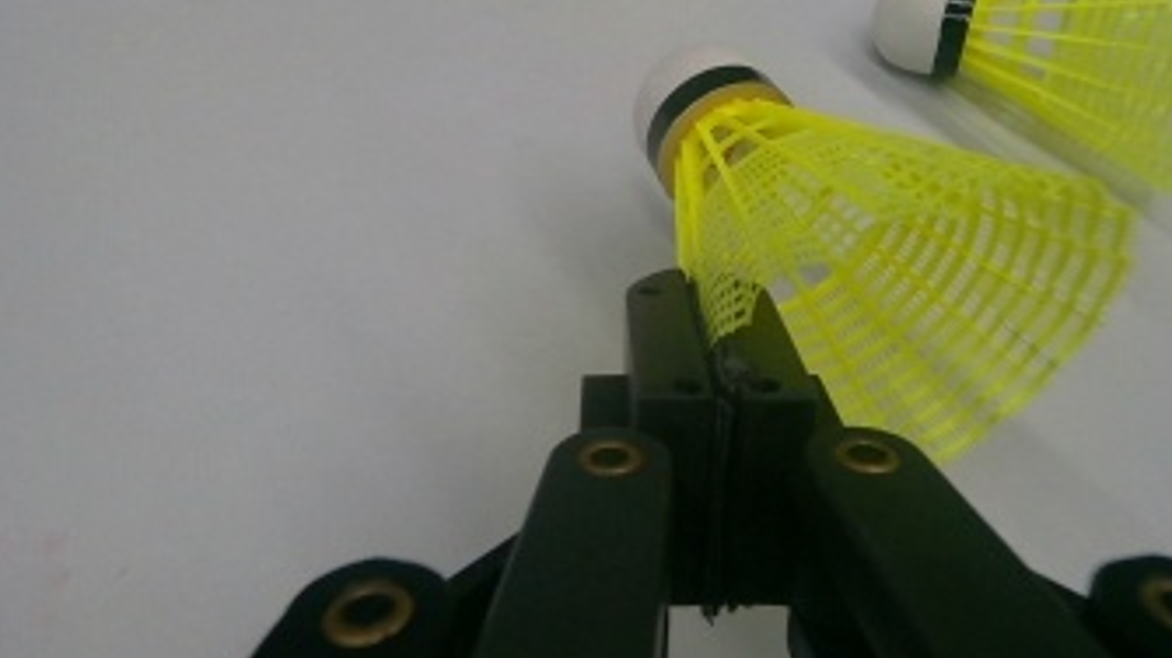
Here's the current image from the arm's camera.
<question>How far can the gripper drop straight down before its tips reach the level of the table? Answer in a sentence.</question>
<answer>To bring its tips level with the table, the hand must descend 3.4 cm.</answer>
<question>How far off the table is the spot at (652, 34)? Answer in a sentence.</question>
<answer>Measured up from the table, the spot at (652, 34) is at 0.0 cm.</answer>
